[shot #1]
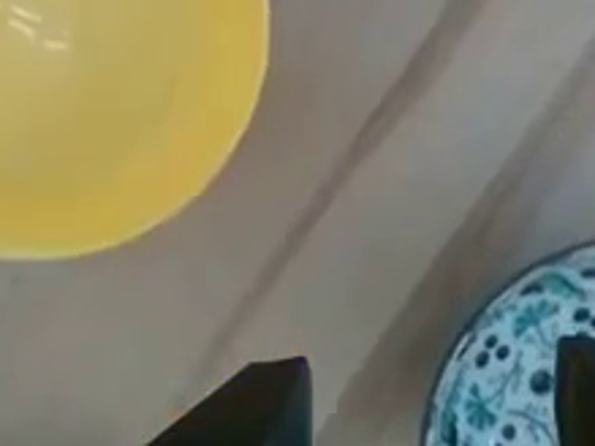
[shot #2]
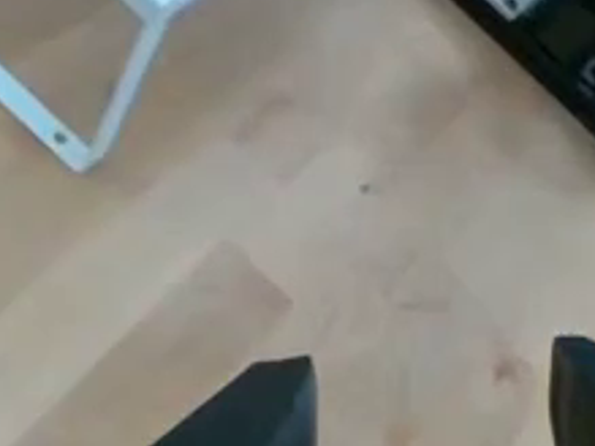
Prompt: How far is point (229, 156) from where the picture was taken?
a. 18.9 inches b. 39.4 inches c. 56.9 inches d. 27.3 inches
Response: a

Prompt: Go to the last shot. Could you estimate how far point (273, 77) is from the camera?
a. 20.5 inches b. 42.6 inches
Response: a

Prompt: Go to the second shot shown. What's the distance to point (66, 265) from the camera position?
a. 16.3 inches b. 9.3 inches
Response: a

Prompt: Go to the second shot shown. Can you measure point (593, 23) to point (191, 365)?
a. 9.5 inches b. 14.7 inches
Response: b

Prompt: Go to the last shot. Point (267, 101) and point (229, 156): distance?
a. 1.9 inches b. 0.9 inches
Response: a

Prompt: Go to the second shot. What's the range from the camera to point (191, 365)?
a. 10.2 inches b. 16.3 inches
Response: b

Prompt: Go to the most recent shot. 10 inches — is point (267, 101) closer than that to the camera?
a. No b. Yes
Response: a

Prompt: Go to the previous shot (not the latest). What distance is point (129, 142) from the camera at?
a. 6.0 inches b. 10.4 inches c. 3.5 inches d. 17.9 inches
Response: b

